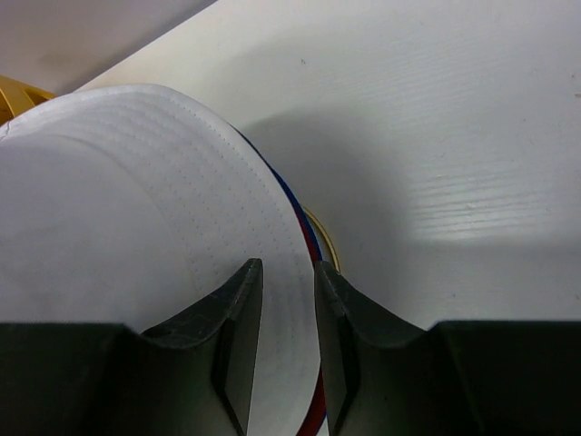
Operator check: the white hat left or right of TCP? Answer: left
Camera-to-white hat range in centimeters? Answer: about 13.9 cm
